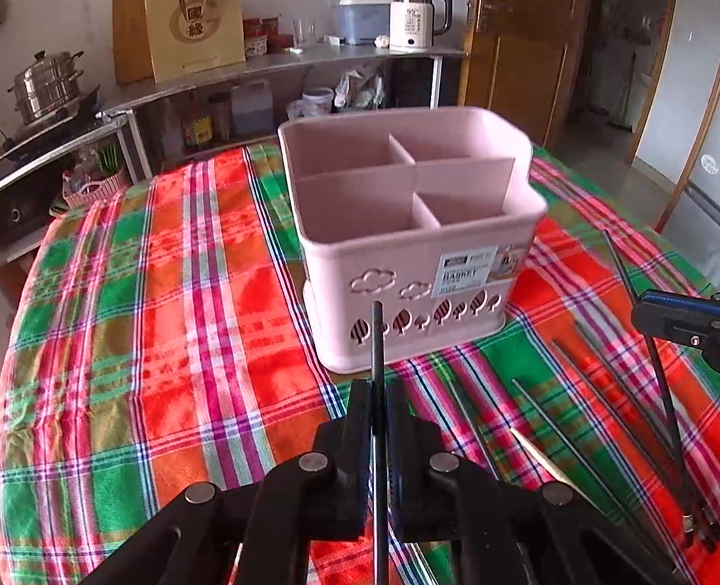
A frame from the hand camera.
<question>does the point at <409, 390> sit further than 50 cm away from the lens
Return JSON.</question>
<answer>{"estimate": false}</answer>
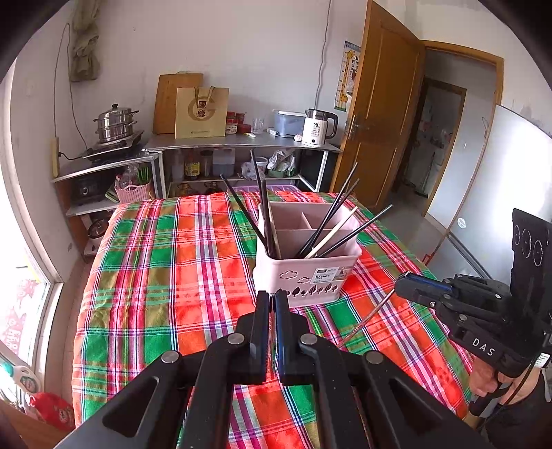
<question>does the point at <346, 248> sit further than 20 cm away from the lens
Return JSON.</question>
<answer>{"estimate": true}</answer>
